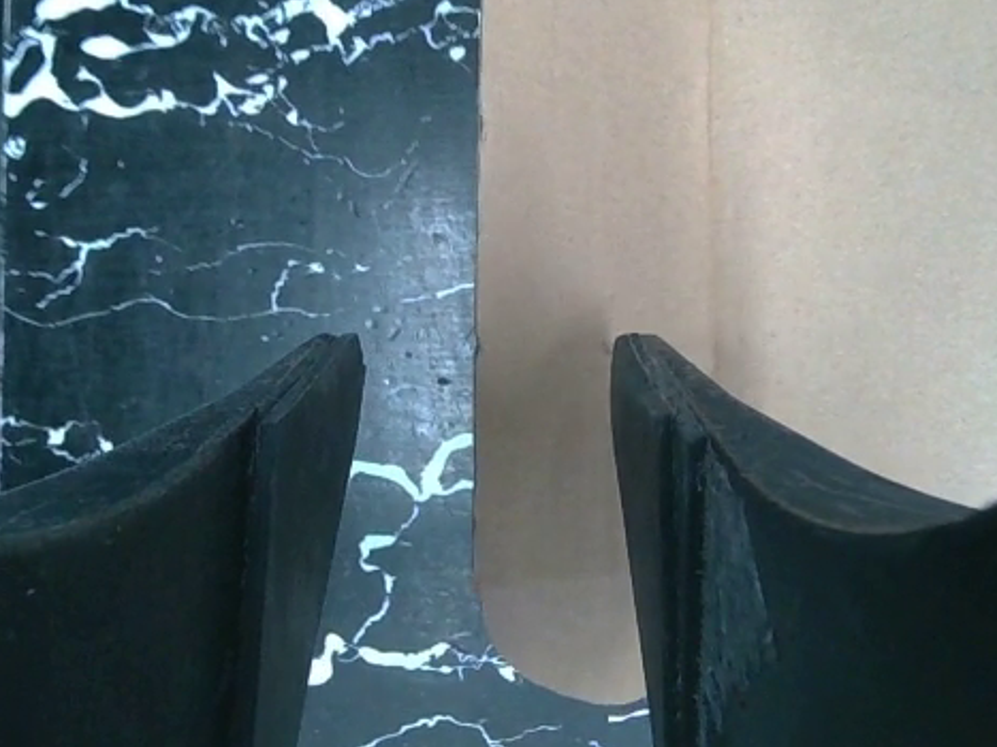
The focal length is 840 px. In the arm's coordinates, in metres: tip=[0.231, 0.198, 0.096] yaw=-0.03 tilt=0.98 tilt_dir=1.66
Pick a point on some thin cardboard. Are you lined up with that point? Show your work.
Thin cardboard: at (833, 75)
Going straight down, the gripper lands at: (491, 352)
Error right in the image: about 0.068 m
Error up in the image: about 0.056 m
Image right, in the arm's axes = (cos(yaw), sin(yaw)) = (cos(-0.03), sin(-0.03)) = (1.000, -0.030)
Image up, in the arm's axes = (-sin(yaw), cos(yaw)) = (0.030, 1.000)
Move = error right * image right + error up * image up = 0.068 * (1.000, -0.030) + 0.056 * (0.030, 1.000) = (0.070, 0.054) m
New position = tip + move = (0.231, 0.198) + (0.070, 0.054) = (0.301, 0.252) m
Distance to move = sqrt(0.070^2 + 0.054^2) = 0.088 m
Lined up (within 0.02 m)? 0.088 >= 0.02, so no
